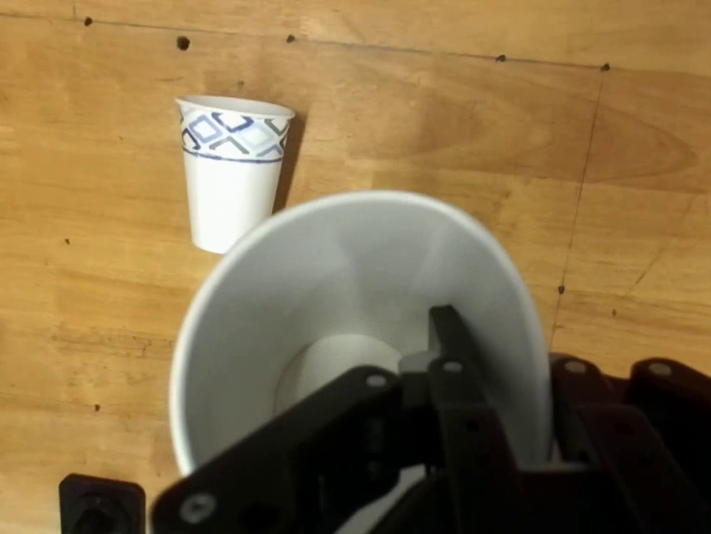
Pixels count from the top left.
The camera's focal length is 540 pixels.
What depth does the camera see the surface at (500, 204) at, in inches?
about 15.5 inches
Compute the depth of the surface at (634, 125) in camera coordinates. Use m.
about 0.371 meters
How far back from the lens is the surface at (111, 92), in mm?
about 403 millimeters
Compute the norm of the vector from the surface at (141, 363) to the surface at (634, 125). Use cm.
about 41.9 centimeters
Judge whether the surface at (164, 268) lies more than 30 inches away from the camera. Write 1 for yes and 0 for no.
0
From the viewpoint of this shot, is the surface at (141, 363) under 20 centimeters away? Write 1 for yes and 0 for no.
0
